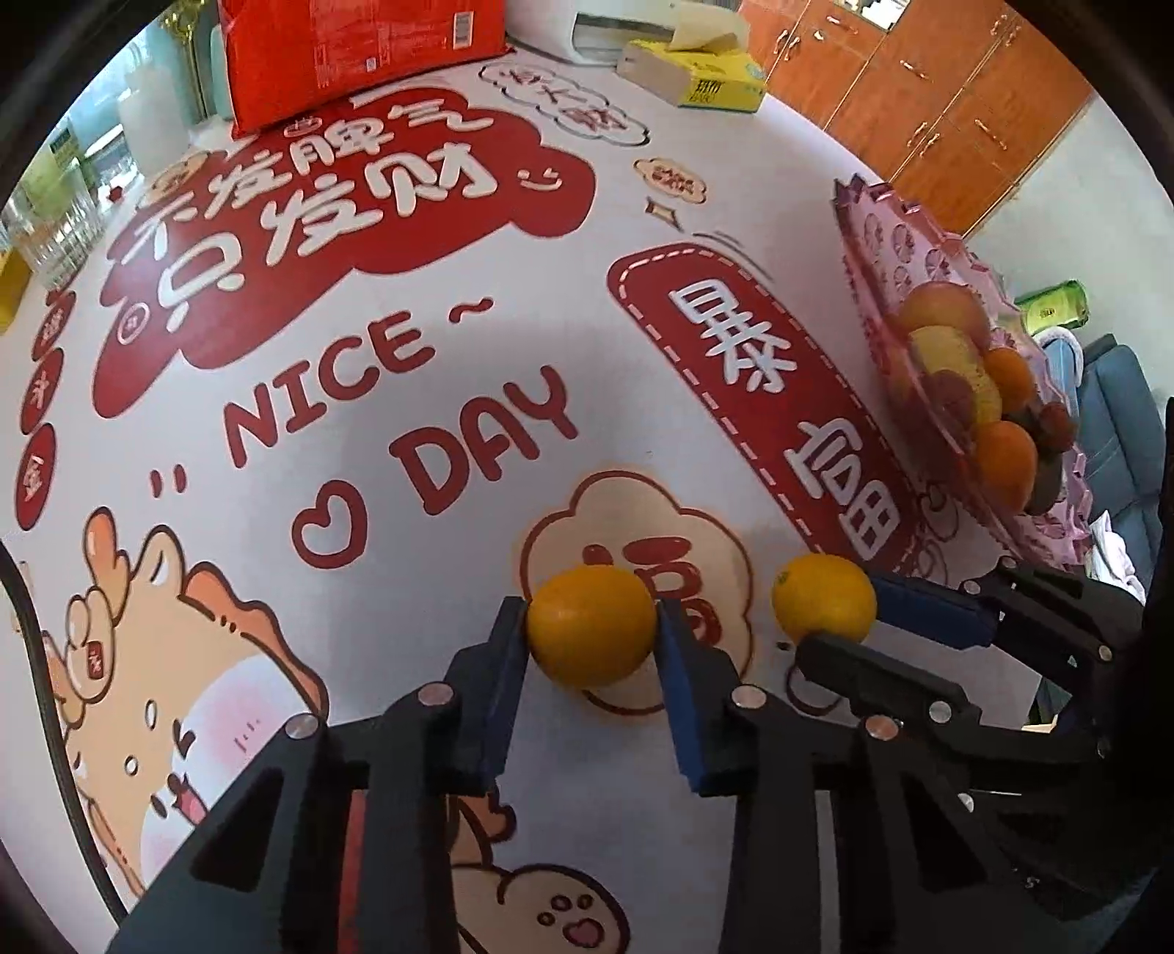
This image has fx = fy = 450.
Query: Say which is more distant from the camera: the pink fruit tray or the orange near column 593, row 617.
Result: The pink fruit tray
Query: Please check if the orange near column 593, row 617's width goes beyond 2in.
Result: No
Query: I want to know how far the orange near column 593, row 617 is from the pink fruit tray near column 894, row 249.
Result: 12.5in
